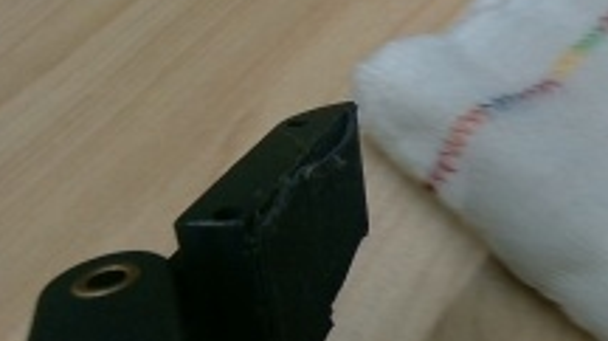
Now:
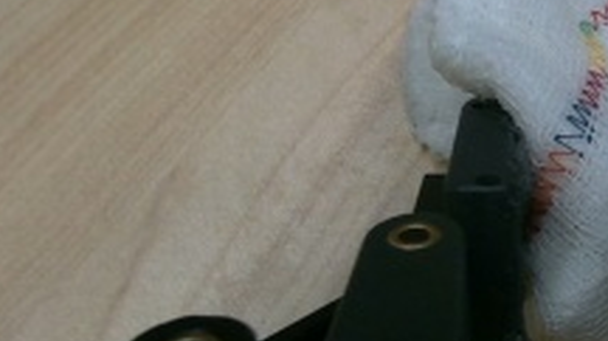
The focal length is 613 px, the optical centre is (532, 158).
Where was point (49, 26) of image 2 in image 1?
[175, 15]
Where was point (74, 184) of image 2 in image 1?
[181, 120]
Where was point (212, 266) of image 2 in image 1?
hidden
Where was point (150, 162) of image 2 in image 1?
[232, 106]
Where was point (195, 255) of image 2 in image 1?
hidden
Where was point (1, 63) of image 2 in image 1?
[143, 40]
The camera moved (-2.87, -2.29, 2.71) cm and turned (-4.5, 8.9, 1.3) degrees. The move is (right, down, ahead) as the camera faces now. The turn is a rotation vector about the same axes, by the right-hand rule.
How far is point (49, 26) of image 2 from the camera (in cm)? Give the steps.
Same point in image 1: (175, 15)
Lens distortion: too large to triangulate
Depth by eye ≈ 11.8 cm
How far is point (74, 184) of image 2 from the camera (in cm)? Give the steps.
Same point in image 1: (181, 120)
Lens distortion: small
With the camera's turn undone = (181, 120) rotated by (4.5, -8.9, -1.3) degrees = (36, 74)
Parallax in y = 74 - 184 = -110 px
Pixels from centre = 74 - 158 = -84 px
Depth = (focal length * move down - pixels from centre * move ahead) / parallax = (613 * (-2.29) - (-84) * 2.71) / (-110) = (-1403.77 - (-227.64)) / (-110) = -1176.13 / (-110) = 10.7 cm
